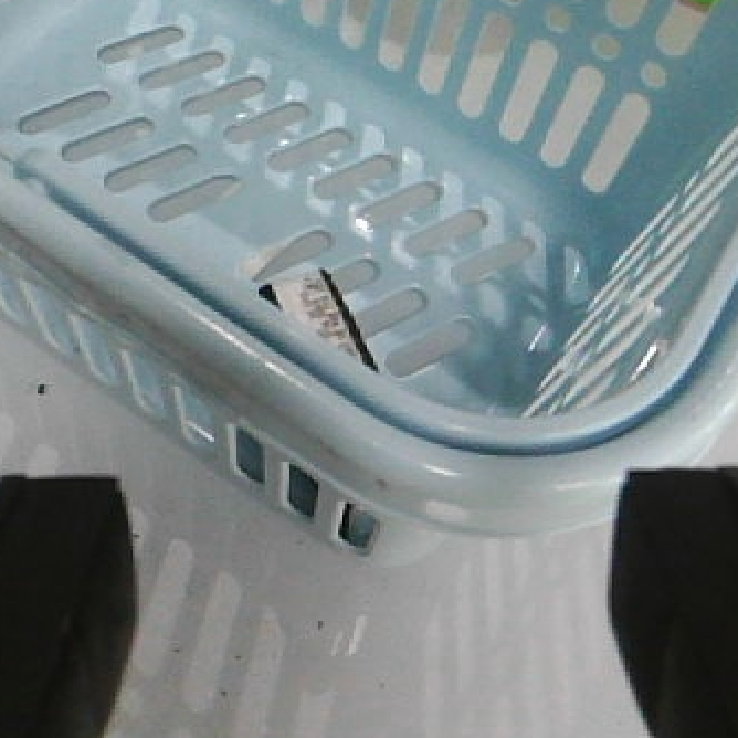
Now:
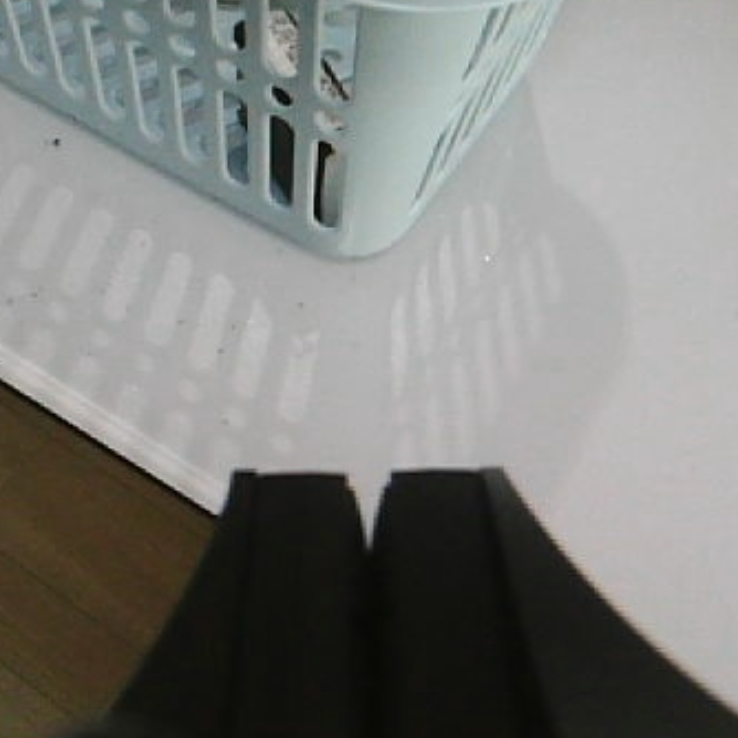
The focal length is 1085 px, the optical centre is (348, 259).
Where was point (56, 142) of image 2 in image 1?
[41, 389]
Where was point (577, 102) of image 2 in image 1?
hidden
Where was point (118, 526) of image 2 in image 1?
hidden
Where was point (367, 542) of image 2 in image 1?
on the gripper
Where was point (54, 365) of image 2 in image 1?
hidden
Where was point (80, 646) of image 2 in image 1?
hidden
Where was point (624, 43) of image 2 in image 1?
hidden
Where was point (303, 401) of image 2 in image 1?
out of view
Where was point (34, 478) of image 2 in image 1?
hidden
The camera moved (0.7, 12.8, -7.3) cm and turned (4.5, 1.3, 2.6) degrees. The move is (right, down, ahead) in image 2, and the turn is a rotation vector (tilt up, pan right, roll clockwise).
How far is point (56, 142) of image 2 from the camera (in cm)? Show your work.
In image 1: (41, 389)
Lens distortion: small
Without the rotation = (41, 389) rotated by (-4.5, -1.3, -2.6) degrees = (18, 492)
Shift in y = 492 - 142 = 350 px
Pixels from centre = 492 - 259 = 233 px
Depth = (focal length * move down - pixels from centre * move ahead) / shift = (1085 * 12.8 - 233 * (-7.3)) / 350 = (13888 - (-1700.9)) / 350 = 15588.9 / 350 = 44.5 cm
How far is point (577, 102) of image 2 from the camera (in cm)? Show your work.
In image 1: hidden, so can't triangulate
Estimated depth: about 49.9 cm
